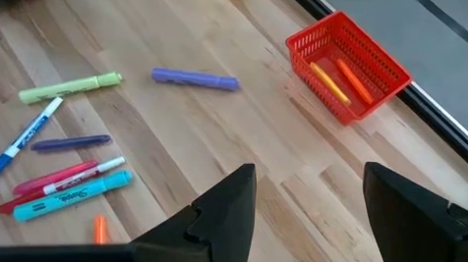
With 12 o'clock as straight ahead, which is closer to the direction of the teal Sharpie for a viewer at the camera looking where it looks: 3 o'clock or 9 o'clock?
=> 9 o'clock
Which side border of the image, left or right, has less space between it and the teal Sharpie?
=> left
